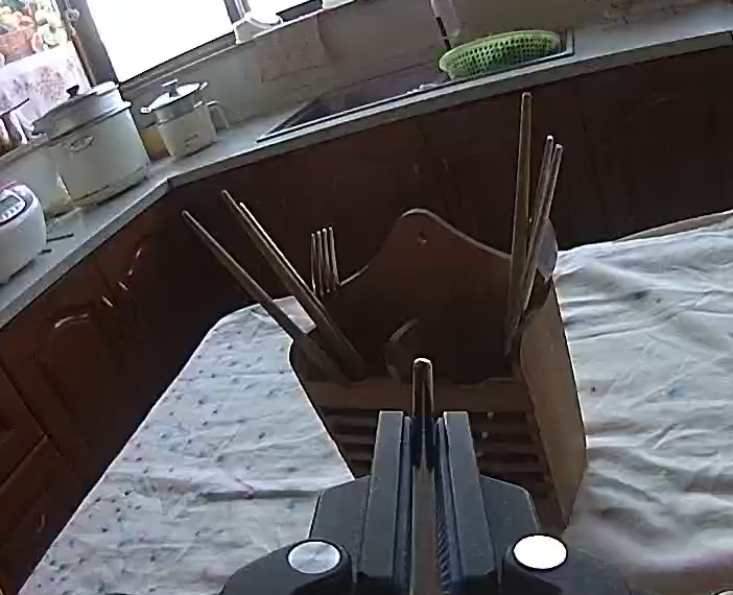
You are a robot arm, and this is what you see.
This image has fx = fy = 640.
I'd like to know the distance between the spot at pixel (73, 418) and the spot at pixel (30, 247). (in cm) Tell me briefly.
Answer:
Between the spot at pixel (73, 418) and the spot at pixel (30, 247), the distance is 39.2 centimeters.
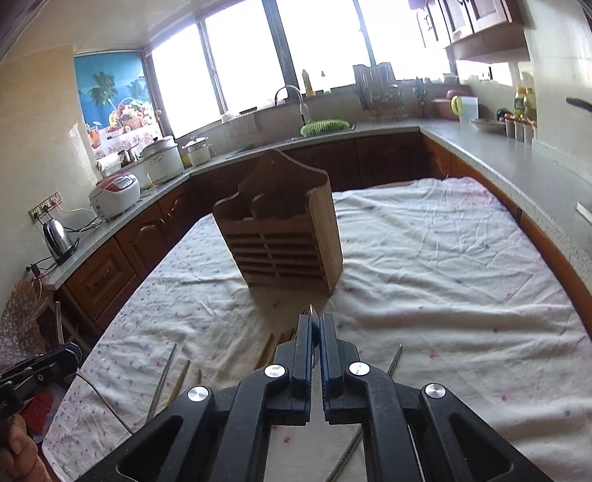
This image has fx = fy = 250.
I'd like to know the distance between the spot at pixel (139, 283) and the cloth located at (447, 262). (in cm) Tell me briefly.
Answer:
Between the spot at pixel (139, 283) and the cloth located at (447, 262), the distance is 130.4 centimeters.
